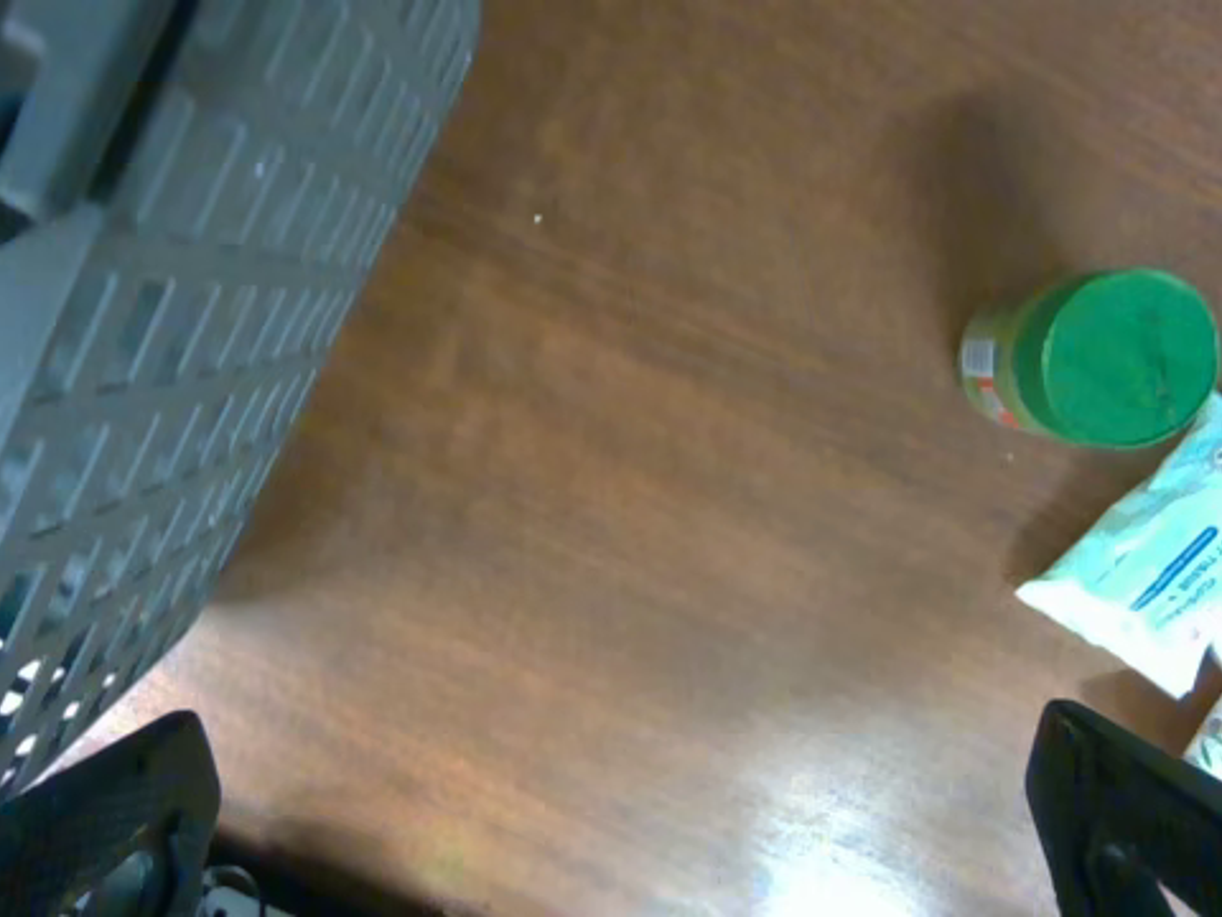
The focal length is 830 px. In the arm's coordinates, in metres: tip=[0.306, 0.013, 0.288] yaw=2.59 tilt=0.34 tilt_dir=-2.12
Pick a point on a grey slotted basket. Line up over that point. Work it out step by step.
Grey slotted basket: pixel (113, 370)
Where the gripper would land: (629, 459)
Error right in the image ≈ -0.109 m
Error up in the image ≈ 0.042 m
Image right, in the arm's axes = (cos(yaw), sin(yaw)) = (cos(2.59), sin(2.59)) = (-0.852, 0.524)
Image up, in the arm's axes = (-sin(yaw), cos(yaw)) = (-0.524, -0.852)
Move = error right * image right + error up * image up = -0.109 * (-0.852, 0.524) + 0.042 * (-0.524, -0.852) = (0.071, -0.093) m
Target = tip + move = (0.306, 0.013) + (0.071, -0.093) = (0.377, -0.080) m
Length of the move = sqrt(0.071^2 + (-0.093)^2) = 0.117 m
Already lined up (within 0.02 m)? 0.117 >= 0.02, so no
